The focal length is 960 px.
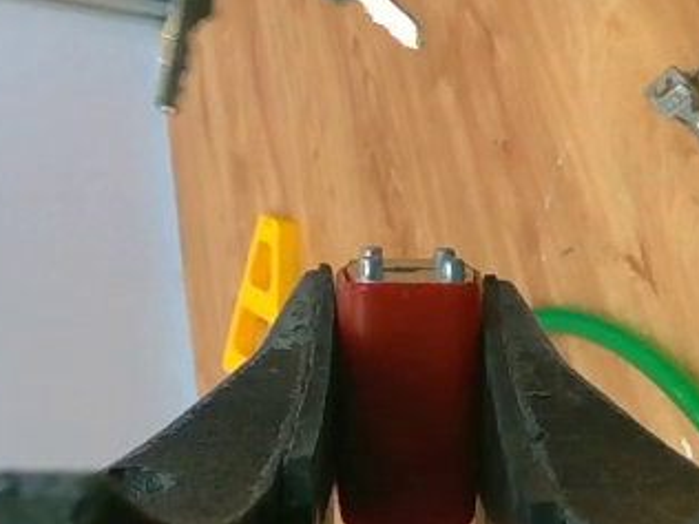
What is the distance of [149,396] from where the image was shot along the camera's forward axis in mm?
833

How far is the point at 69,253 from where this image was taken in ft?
2.82

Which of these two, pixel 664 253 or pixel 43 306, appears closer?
pixel 664 253

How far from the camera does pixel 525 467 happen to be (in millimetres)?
84

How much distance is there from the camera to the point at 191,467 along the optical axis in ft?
0.26

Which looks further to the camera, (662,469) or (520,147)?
(520,147)

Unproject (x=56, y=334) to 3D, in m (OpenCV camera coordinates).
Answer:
(-0.241, 0.059, 0.821)

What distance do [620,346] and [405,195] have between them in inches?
7.87

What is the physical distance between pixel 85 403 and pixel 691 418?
56.9 cm

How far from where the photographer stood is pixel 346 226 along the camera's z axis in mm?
619

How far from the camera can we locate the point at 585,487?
0.07 meters

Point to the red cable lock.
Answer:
[405,394]

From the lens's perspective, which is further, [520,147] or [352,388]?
[520,147]

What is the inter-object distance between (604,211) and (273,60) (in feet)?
1.26

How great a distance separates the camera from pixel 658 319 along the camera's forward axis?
0.38 m

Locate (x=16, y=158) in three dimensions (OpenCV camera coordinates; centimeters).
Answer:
(-29.5, -9.4, 87.3)

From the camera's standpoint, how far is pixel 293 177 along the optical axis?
690 millimetres

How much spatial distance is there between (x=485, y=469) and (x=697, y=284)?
0.926 ft
